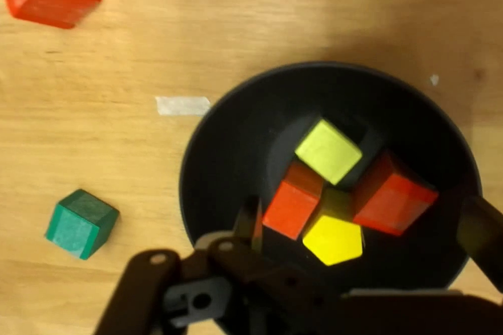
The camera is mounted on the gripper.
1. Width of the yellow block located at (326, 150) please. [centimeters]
3.4
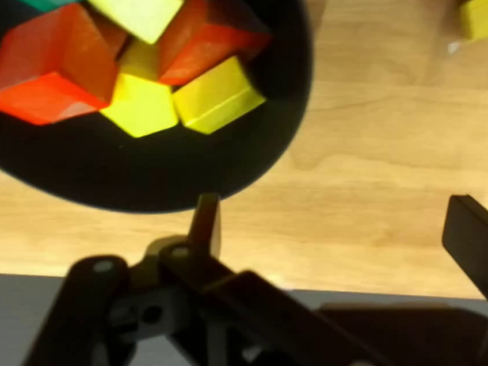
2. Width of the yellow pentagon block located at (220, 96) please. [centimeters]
2.7
